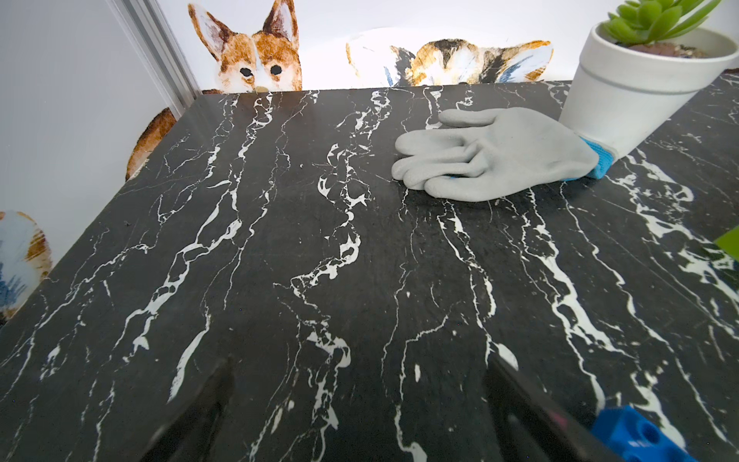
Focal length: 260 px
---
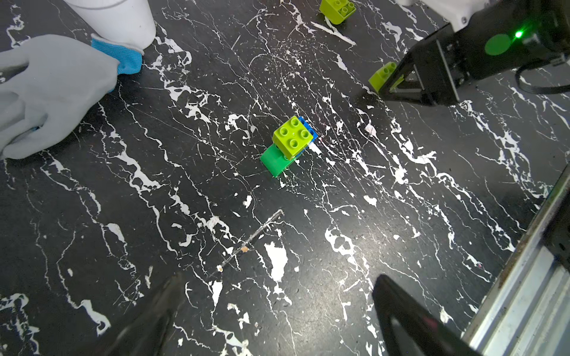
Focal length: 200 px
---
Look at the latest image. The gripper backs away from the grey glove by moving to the right.
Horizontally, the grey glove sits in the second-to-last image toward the right.
